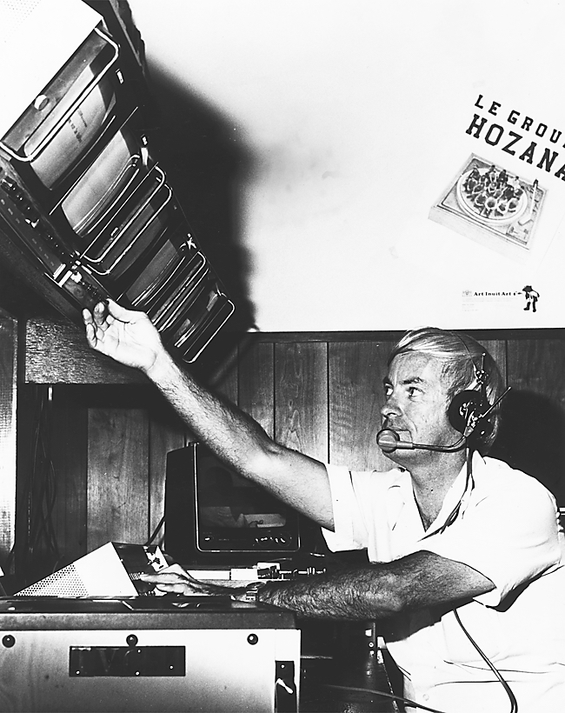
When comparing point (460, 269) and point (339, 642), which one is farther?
point (460, 269)

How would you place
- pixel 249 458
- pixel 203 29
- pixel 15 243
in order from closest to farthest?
pixel 15 243 < pixel 249 458 < pixel 203 29

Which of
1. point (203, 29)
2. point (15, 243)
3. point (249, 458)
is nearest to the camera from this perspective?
point (15, 243)

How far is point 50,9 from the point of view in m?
0.91

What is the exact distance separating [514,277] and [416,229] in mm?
349

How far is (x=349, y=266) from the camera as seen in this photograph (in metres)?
2.63

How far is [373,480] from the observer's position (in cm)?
201

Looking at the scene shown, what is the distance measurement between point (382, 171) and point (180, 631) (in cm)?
180

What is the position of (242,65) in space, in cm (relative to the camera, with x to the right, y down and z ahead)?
(-12, -87, 241)

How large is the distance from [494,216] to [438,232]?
7.5 inches

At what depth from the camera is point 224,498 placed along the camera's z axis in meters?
2.33

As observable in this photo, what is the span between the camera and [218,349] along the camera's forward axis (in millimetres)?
2643

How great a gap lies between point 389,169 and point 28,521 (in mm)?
1486

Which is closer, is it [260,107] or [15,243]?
[15,243]

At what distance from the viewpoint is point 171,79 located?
8.02 ft

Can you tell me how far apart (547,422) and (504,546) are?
1157 mm

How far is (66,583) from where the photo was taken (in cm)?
126

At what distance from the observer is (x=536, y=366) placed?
2609 mm

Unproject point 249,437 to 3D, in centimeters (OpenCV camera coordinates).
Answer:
(-8, 19, 185)

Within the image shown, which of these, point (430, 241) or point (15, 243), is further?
point (430, 241)

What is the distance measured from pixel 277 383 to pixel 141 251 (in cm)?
105

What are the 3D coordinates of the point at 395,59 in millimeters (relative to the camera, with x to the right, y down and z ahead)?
(337, -881, 2402)

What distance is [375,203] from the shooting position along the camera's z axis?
2.58m
